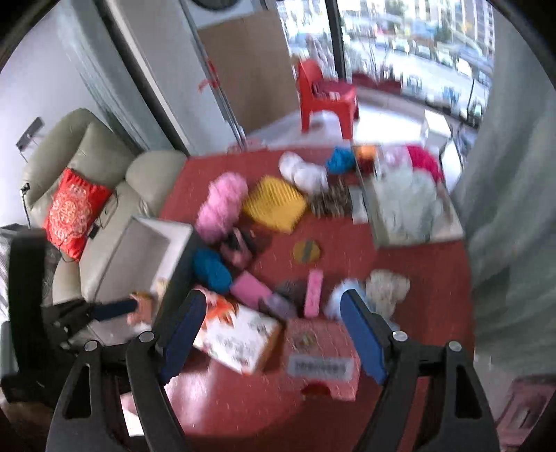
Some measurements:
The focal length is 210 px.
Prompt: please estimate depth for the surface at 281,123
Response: 59.8 in.

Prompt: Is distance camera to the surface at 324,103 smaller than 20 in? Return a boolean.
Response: False

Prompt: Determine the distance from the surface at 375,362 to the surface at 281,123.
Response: 68.1 in.

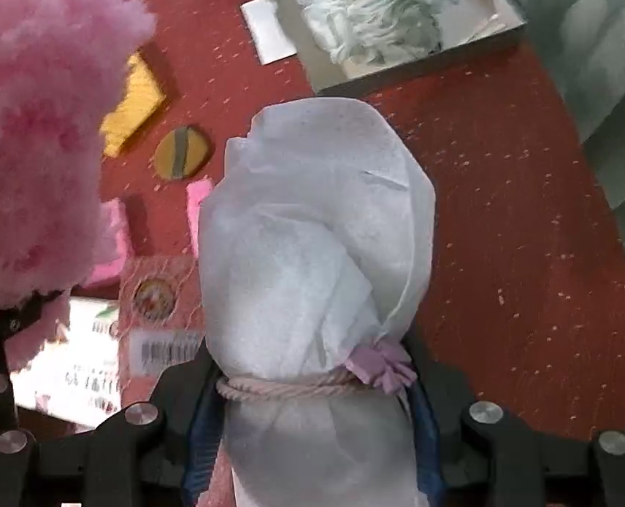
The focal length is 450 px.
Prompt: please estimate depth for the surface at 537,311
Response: 11.8 in.

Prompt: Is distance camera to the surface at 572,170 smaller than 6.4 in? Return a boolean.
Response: False

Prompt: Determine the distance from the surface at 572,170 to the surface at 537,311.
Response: 4.7 in.

